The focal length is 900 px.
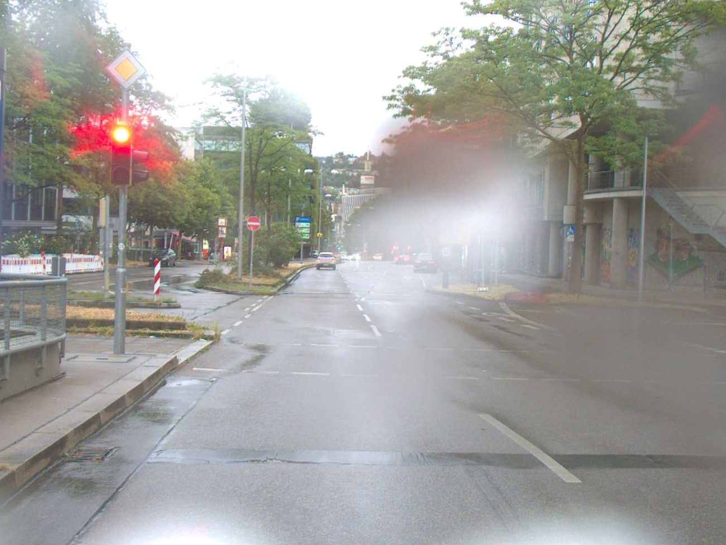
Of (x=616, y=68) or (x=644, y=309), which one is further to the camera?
(x=616, y=68)

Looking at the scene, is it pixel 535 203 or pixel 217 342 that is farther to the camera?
pixel 535 203

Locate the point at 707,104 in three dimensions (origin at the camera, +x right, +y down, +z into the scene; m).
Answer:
(16.24, -7.54, 42.52)

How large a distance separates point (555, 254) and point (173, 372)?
57915 millimetres

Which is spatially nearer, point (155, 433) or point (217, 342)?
point (155, 433)

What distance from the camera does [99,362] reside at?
38.4 ft

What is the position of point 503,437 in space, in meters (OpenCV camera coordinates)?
(1.27, 1.42, 8.16)

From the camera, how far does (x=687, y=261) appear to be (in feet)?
143

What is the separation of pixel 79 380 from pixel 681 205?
3808 cm

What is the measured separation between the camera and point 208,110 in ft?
159

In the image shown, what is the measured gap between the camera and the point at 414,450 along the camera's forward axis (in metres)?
7.60

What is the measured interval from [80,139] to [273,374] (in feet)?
175

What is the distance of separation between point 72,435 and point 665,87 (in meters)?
34.2

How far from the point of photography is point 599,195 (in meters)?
48.3

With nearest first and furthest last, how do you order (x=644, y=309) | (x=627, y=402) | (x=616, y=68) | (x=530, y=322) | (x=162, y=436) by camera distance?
1. (x=162, y=436)
2. (x=627, y=402)
3. (x=530, y=322)
4. (x=644, y=309)
5. (x=616, y=68)

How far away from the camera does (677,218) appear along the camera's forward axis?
42513 millimetres

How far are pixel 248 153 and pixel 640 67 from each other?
72.3 ft

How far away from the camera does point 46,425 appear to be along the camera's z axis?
7446mm

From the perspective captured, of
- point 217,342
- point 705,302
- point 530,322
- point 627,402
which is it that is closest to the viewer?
point 627,402

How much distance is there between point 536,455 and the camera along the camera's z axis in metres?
7.39

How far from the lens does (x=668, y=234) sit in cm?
4479

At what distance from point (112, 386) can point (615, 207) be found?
40.2 m

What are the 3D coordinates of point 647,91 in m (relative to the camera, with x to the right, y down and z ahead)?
(11.80, -7.18, 37.42)
